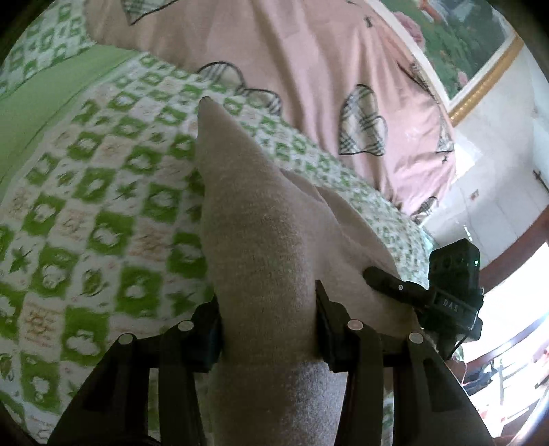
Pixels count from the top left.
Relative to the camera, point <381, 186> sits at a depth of 61 centimeters.
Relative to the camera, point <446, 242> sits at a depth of 136 centimeters.
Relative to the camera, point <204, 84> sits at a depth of 32 centimeters.
